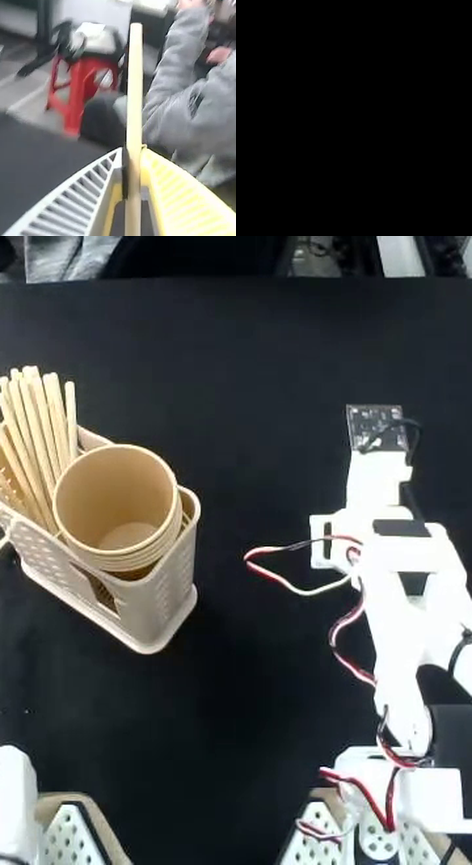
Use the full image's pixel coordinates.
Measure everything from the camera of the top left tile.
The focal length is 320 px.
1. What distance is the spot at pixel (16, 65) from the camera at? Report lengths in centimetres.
239.5
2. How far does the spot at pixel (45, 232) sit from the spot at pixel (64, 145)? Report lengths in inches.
21.9
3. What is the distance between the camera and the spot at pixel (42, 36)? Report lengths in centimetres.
229.0
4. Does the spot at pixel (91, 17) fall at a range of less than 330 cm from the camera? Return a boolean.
True
